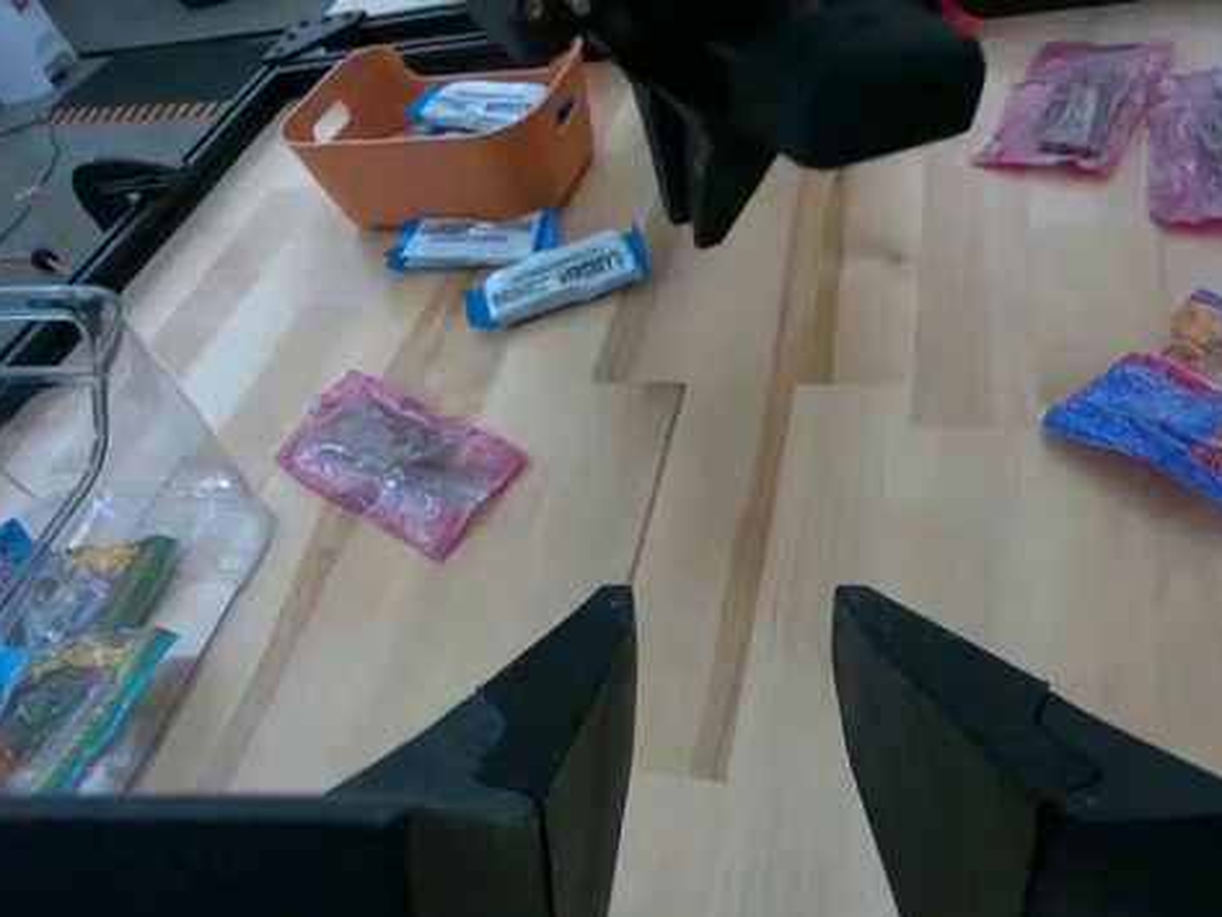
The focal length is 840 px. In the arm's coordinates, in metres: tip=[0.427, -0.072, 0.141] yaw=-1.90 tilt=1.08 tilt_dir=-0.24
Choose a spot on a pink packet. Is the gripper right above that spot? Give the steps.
Pink packet: at (397, 462)
Going straight down, the gripper lands at: (802, 911)
Error right in the image: about -0.147 m
Error up in the image: about 0.176 m
Image right, in the arm's axes = (cos(yaw), sin(yaw)) = (cos(-1.90), sin(-1.90)) = (-0.323, -0.946)
Image up, in the arm's axes = (-sin(yaw), cos(yaw)) = (0.946, -0.323)
Move = error right * image right + error up * image up = -0.147 * (-0.323, -0.946) + 0.176 * (0.946, -0.323) = (0.214, 0.082) m
Goal = tip + move = (0.427, -0.072) + (0.214, 0.082) = (0.641, 0.010) m
Distance to move = sqrt(0.214^2 + 0.082^2) = 0.229 m
Lined up (within 0.02 m)? 0.229 >= 0.02, so no
